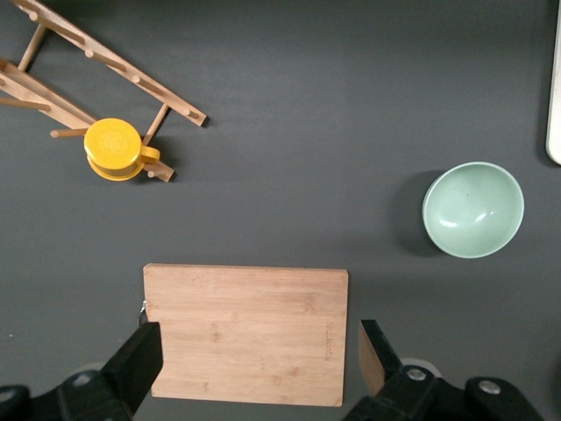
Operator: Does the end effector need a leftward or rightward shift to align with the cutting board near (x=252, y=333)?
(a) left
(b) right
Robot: a
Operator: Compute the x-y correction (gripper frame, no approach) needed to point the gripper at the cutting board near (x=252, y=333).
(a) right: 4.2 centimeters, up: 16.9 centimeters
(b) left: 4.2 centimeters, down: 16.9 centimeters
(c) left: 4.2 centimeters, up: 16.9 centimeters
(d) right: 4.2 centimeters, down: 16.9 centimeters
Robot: b
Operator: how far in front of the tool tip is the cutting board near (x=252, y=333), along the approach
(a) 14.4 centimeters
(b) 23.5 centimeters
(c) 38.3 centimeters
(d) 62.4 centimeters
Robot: c
